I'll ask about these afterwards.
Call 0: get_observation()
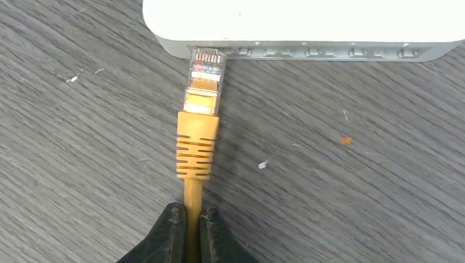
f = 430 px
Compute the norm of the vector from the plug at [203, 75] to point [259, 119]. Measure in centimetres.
2.7
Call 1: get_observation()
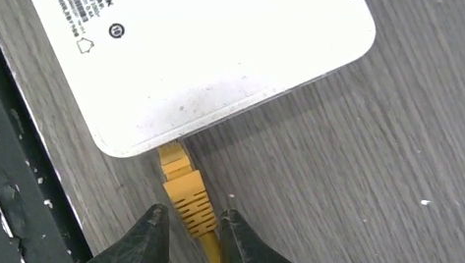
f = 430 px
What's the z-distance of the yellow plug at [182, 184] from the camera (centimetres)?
13.7
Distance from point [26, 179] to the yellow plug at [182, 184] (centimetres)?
6.3
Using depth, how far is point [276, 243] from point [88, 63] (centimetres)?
9.6
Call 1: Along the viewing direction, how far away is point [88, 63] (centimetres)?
13.9
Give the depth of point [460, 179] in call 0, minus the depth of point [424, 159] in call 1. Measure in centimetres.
-2.8
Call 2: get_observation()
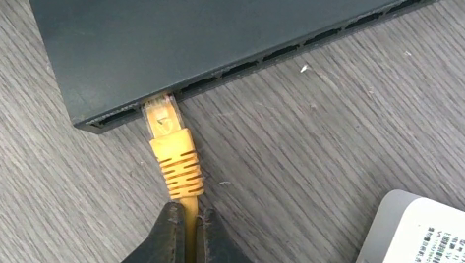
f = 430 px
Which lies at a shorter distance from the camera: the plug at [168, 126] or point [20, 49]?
plug at [168, 126]
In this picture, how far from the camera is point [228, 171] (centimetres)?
15.1
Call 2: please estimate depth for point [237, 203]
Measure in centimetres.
15.0
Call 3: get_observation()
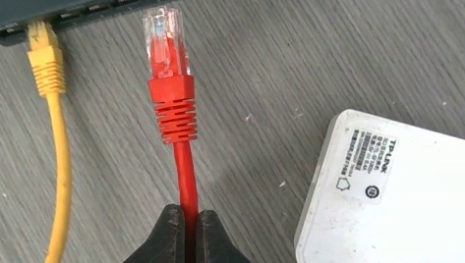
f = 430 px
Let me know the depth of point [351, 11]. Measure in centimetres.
19.8
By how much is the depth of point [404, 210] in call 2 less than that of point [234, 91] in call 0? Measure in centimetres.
3.1
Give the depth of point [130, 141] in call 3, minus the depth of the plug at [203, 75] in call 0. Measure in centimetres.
6.5
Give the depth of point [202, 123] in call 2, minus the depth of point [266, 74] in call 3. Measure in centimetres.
-4.6
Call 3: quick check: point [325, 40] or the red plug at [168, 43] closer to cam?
red plug at [168, 43]
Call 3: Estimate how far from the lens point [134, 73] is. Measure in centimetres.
20.6
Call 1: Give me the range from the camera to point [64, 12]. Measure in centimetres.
13.9
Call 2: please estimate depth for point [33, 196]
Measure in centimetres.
15.0
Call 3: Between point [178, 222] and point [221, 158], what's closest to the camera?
point [178, 222]
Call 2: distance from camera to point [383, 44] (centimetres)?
15.7
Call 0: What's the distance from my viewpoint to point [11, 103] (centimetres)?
15.8
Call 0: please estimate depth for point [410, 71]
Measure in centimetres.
15.1
